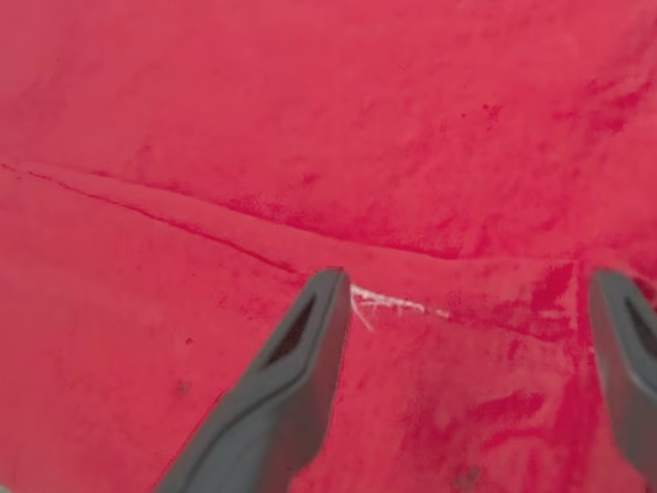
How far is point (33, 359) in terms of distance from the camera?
0.610 feet

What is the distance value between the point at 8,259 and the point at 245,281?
8.0cm

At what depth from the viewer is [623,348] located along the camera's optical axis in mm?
81

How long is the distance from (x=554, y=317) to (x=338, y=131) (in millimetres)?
86

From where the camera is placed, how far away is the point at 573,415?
0.404 ft

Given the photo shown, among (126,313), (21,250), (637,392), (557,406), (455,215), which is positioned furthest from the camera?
(21,250)

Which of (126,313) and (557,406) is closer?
(557,406)

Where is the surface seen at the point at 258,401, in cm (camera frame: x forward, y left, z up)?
(8.2, 0.9, -2.0)

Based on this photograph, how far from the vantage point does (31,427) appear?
7.06 inches

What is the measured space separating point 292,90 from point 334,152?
3.0cm

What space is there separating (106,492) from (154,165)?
0.313 ft

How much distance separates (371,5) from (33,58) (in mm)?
131

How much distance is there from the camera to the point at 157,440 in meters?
0.159

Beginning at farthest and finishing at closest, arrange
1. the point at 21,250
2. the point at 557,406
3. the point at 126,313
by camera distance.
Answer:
the point at 21,250, the point at 126,313, the point at 557,406

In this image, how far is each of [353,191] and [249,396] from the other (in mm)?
97

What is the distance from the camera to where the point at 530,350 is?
0.133 metres

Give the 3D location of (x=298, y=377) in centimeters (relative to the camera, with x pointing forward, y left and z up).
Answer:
(8.5, 0.4, -1.8)

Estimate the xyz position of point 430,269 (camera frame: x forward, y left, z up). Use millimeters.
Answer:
(149, -25, -5)

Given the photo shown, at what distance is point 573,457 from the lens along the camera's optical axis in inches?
4.72

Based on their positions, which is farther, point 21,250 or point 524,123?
point 21,250

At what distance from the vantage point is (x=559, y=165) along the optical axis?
152mm

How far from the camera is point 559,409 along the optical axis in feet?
0.412

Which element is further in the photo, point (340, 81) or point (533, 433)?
point (340, 81)
